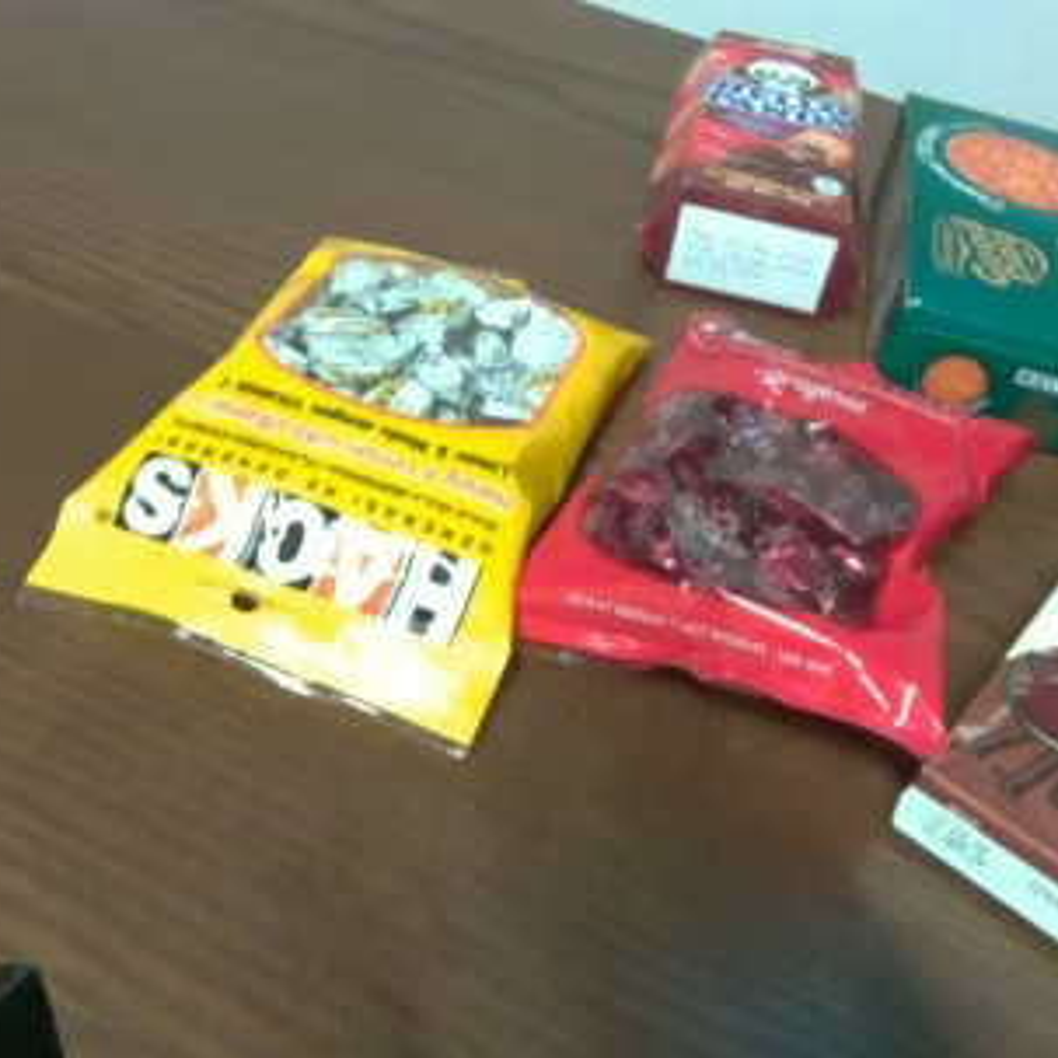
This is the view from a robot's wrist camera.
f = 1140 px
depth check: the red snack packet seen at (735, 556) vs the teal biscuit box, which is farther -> the teal biscuit box
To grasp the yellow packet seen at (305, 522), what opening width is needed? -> roughly 9.8 cm
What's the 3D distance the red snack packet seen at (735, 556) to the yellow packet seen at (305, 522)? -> roughly 10.4 cm
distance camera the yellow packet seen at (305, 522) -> roughly 27.1 cm
